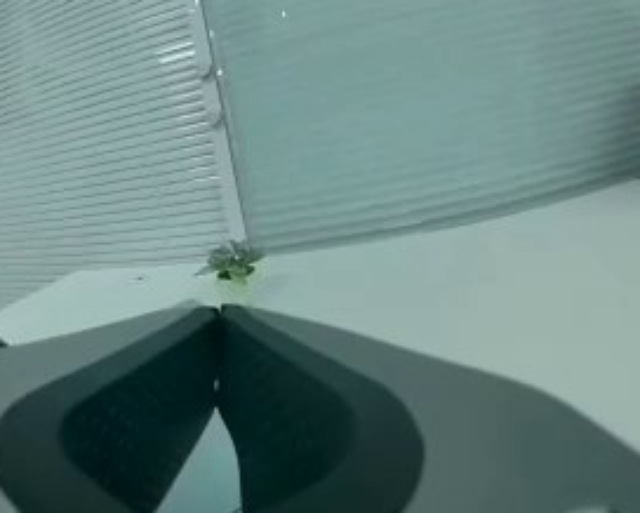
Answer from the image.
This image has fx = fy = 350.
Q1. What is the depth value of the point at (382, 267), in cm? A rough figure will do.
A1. approximately 55 cm

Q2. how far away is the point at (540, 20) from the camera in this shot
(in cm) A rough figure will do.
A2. approximately 55 cm

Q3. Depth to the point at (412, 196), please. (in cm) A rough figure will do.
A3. approximately 66 cm

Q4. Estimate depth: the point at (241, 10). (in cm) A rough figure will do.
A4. approximately 54 cm

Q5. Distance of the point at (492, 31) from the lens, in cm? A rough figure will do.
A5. approximately 56 cm

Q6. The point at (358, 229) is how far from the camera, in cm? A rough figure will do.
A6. approximately 68 cm

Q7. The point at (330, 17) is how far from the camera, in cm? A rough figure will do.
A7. approximately 55 cm

